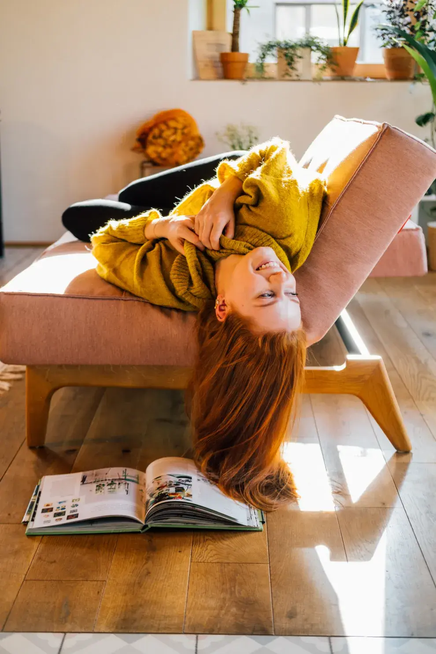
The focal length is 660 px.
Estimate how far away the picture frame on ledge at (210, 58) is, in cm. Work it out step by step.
Edge pixels: (211, 30), (211, 80)
True size ≈ 31.9 cm
Size in pixels = 80 - 30 = 50 px
Distance = focal length * true size / size in pixels = 660 * 31.9 / 50 = 421.1 cm
